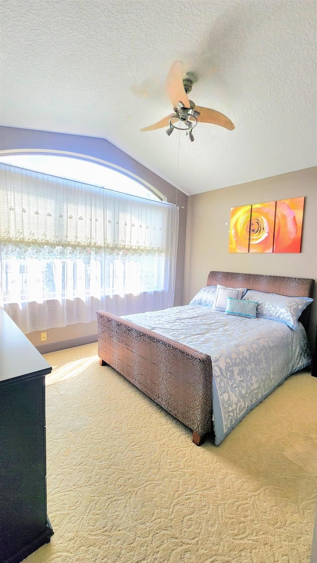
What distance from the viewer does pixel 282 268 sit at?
10.9ft

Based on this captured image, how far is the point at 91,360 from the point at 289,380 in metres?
2.32

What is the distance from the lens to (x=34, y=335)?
301cm

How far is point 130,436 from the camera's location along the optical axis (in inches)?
68.2

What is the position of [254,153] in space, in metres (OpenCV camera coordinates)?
(1.22, -1.62, 2.98)

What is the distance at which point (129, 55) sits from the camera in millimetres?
1866

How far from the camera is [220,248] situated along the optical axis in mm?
4031

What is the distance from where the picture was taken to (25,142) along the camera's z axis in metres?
2.70

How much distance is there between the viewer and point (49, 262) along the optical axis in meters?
2.89

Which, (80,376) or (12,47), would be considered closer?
(12,47)

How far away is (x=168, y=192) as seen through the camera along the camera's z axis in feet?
13.9

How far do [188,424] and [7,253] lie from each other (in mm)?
2467

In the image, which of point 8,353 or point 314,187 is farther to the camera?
point 314,187

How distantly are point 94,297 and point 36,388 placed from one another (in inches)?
94.7

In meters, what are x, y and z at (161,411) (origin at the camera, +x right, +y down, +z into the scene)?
(0.03, 1.12, 2.03)

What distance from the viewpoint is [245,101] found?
2240 millimetres

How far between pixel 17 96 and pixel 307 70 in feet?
8.04

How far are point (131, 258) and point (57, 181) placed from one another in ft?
4.71

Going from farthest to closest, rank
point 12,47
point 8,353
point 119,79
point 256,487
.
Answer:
point 119,79 → point 12,47 → point 256,487 → point 8,353

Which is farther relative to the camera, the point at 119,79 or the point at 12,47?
the point at 119,79

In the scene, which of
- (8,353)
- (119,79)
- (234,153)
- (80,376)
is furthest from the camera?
(234,153)

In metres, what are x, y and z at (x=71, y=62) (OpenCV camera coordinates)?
(-0.68, -1.71, 1.84)

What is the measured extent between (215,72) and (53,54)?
129 centimetres
